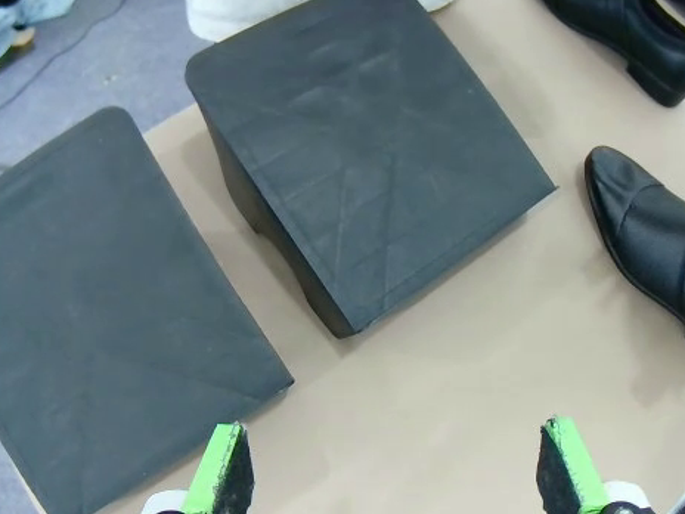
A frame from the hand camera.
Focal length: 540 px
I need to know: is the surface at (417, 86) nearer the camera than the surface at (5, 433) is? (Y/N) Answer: N
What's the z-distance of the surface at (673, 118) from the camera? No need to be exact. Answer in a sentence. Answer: The scene depth at the surface at (673, 118) is 541 mm.
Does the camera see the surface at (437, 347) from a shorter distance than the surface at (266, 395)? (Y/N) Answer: N
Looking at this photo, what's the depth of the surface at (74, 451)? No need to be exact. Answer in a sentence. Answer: Measured from the camera, the surface at (74, 451) is 327 mm away.
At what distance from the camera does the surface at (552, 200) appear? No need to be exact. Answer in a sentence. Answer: The depth of the surface at (552, 200) is 490 mm.
